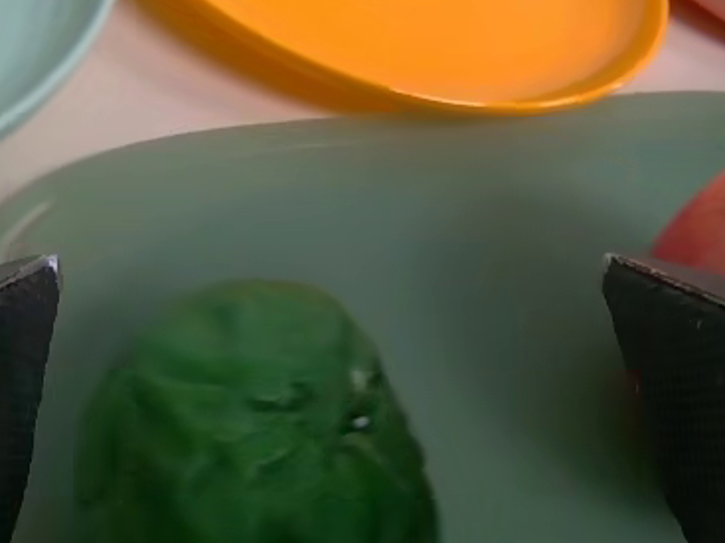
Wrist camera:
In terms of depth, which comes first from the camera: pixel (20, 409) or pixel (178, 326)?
pixel (20, 409)
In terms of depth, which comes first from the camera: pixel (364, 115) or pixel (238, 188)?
pixel (238, 188)
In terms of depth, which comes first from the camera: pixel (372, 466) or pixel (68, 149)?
pixel (372, 466)
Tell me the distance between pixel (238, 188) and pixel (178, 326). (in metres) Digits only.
0.079
